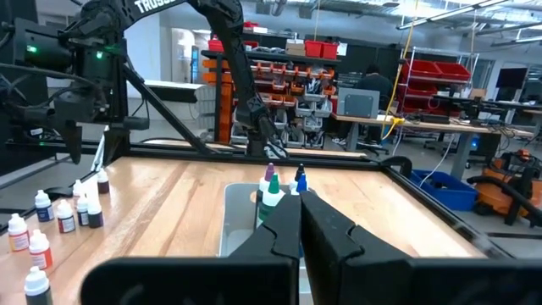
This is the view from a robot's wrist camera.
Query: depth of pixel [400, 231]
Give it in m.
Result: 0.48 metres
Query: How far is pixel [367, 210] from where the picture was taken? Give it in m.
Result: 0.55 metres
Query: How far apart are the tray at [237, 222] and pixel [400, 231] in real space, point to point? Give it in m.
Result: 0.29 metres
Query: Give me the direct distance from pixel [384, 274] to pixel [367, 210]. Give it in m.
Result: 0.55 metres
